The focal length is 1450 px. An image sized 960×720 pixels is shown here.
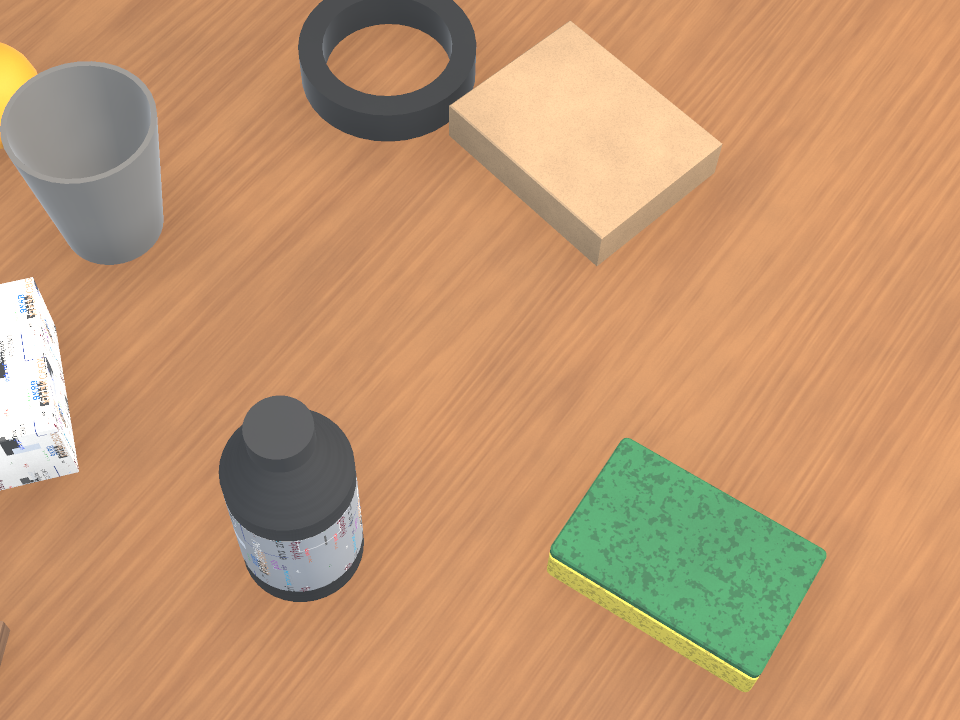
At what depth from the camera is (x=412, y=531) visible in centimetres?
72.4

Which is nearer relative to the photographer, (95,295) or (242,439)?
(242,439)

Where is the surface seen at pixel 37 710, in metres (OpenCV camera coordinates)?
(-0.207, 0.164, 0.676)

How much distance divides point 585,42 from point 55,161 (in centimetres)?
30.8

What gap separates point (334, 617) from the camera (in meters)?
0.70

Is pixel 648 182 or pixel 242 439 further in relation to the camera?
pixel 648 182

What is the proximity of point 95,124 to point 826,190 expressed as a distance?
412 mm

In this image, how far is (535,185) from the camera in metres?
0.80

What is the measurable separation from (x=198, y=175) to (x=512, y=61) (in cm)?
19.2

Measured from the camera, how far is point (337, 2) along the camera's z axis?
0.86 meters

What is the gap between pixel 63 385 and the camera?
0.75m

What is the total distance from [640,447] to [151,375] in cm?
26.0

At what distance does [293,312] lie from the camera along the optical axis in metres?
0.79

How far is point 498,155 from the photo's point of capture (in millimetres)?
812

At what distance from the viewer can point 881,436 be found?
2.484ft

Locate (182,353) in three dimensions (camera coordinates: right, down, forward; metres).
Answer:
(-0.158, -0.003, 0.771)

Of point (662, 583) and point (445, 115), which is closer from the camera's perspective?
point (662, 583)

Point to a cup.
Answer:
(89, 141)
